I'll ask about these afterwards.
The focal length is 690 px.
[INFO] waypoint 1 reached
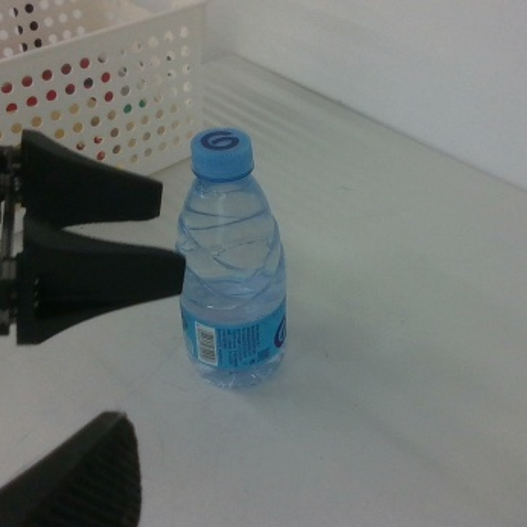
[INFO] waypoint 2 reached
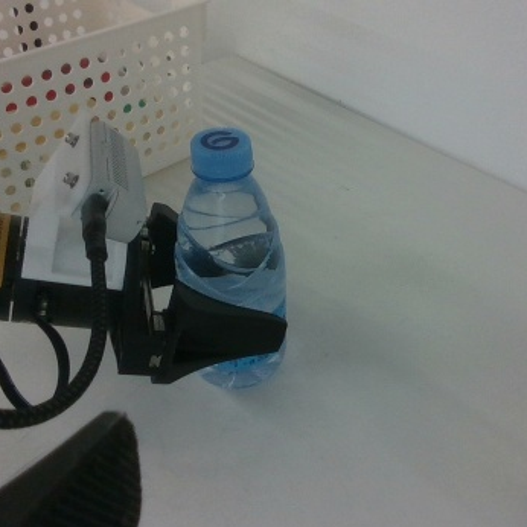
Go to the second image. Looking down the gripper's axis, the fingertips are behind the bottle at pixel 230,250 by 10 inches.
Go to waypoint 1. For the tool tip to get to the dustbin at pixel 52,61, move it 7 inches to the left, 2 inches up and 16 inches forward.
